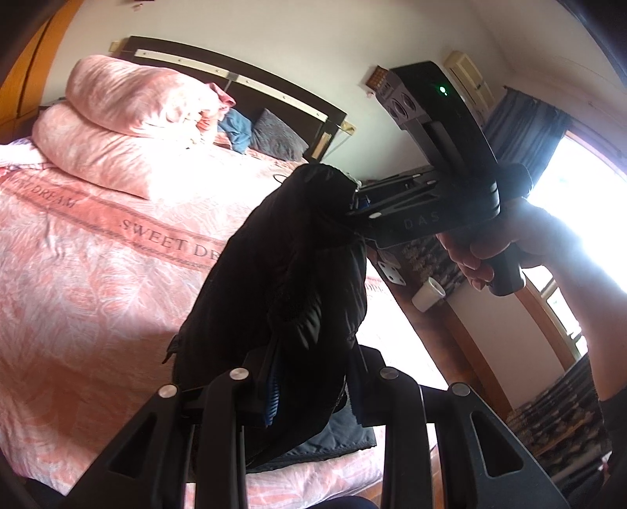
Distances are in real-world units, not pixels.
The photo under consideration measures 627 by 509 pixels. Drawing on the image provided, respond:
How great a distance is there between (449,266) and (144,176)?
2594 mm

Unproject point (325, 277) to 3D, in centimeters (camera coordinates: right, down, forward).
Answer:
(0.5, 0.5, 10.4)

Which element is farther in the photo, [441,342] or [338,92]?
[441,342]

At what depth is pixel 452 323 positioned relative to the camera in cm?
213.6

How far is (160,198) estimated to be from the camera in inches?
23.35

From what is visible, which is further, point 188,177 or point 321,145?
point 321,145

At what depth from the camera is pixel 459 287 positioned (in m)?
2.161

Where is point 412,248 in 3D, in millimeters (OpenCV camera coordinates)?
(1191, -206, 2729)

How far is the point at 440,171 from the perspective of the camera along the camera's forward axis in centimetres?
15.4

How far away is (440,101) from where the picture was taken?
0.102 m

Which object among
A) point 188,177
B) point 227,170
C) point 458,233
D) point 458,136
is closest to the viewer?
point 458,136

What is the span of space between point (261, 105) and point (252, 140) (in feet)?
1.290

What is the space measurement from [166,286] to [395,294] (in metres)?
1.998

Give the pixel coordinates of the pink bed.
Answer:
[78, 297]

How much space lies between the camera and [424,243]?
2.596 meters

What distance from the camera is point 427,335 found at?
6.051 feet

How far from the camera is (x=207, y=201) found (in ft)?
2.361

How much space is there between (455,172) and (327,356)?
14.1 cm

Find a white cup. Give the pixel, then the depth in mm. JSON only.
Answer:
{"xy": [428, 294], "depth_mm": 2068}
